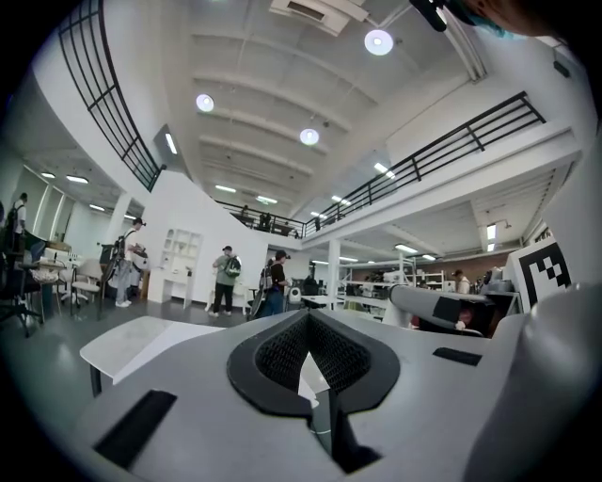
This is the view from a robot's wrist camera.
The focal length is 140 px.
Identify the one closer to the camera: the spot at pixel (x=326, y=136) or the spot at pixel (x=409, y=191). The spot at pixel (x=409, y=191).
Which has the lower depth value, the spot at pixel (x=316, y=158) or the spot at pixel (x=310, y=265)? The spot at pixel (x=316, y=158).
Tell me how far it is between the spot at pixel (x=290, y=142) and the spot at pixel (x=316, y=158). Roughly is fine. 1.5 meters.
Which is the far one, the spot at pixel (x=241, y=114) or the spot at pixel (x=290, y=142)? The spot at pixel (x=290, y=142).
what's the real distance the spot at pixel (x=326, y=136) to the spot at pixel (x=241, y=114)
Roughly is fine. 3.5 meters.
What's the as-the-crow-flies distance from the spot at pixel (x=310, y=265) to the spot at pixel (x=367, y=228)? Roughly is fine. 4.9 meters.
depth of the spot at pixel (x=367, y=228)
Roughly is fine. 3.6 meters.
